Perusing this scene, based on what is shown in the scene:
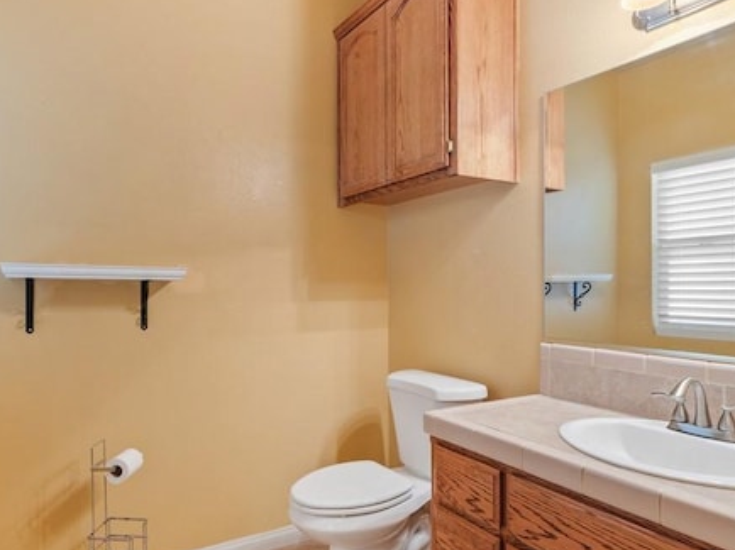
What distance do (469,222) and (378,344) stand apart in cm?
78

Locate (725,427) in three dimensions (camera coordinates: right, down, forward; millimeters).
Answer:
(829, 360, 1282)

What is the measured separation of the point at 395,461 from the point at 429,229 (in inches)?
45.1

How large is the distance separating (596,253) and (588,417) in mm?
510

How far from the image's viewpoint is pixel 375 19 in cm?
211

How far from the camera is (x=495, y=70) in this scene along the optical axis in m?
1.85

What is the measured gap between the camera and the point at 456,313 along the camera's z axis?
214cm

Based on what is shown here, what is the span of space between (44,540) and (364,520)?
1.16 metres

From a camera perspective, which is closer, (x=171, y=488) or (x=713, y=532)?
(x=713, y=532)

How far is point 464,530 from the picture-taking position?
1364 millimetres

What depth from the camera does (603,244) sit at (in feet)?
5.49

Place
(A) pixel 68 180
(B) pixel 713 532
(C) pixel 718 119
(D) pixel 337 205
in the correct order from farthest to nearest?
(D) pixel 337 205 → (A) pixel 68 180 → (C) pixel 718 119 → (B) pixel 713 532

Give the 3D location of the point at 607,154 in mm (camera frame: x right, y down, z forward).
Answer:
(736, -372, 1685)

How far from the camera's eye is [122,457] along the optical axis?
1.65 meters

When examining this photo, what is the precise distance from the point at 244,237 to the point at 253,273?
157 mm

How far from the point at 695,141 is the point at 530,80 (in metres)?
0.59

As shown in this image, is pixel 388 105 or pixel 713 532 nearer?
pixel 713 532

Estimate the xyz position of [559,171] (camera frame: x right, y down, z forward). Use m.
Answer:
(0.63, -0.34, 1.79)

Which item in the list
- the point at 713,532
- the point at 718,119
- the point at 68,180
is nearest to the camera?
the point at 713,532

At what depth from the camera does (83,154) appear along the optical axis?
177 centimetres

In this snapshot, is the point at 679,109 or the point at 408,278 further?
the point at 408,278

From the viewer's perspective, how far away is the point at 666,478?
1.04 metres

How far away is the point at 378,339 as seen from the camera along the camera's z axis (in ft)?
8.23
